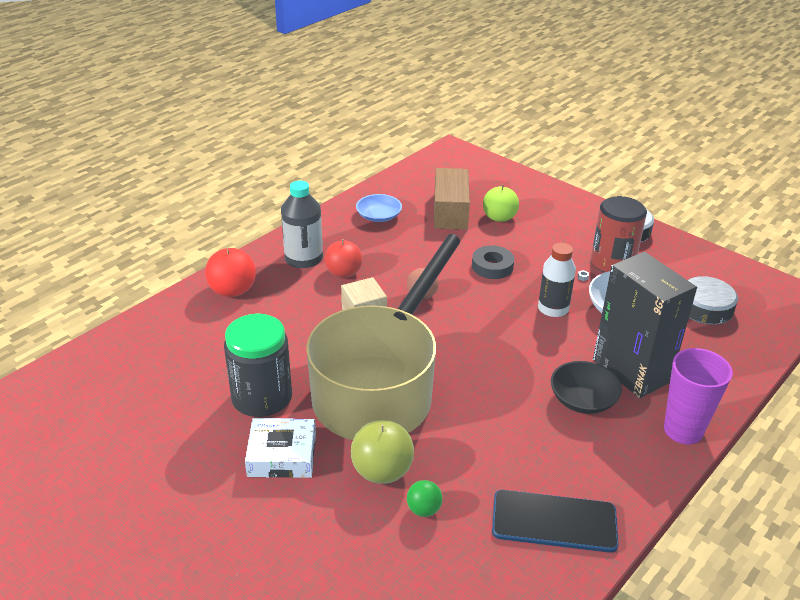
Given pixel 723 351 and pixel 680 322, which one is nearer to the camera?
pixel 680 322

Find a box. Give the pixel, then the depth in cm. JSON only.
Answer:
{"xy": [643, 322], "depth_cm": 116.9}

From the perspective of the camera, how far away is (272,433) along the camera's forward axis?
1127 mm

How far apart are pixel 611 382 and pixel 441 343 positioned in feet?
0.828

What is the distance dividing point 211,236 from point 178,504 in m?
1.627

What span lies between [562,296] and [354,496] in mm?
467

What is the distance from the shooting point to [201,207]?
2.739 meters

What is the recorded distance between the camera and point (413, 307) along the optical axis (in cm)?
123.3

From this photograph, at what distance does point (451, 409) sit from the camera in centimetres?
120.7

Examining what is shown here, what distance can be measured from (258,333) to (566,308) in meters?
0.494

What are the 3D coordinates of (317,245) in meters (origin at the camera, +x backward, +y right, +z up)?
(-1.446, -0.134, 0.089)

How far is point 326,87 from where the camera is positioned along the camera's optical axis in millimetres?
3432

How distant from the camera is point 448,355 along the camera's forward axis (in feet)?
4.245

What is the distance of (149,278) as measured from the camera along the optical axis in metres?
2.448

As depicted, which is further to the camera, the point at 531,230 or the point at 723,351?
the point at 531,230

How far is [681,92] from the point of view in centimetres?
344.5

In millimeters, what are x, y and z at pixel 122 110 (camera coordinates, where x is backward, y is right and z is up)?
(-3251, -1017, 695)

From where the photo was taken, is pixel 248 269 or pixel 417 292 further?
pixel 248 269
